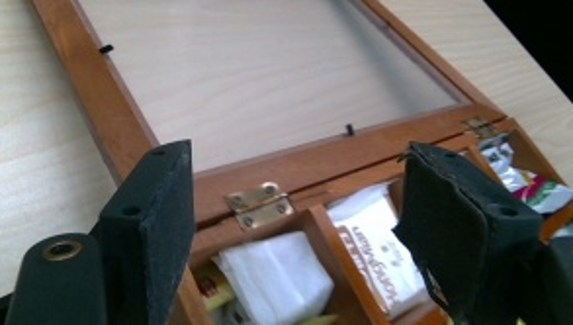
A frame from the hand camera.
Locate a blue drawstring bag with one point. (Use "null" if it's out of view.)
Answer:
null
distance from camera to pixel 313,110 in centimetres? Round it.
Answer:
28cm
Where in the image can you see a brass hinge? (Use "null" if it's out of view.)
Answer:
259,204
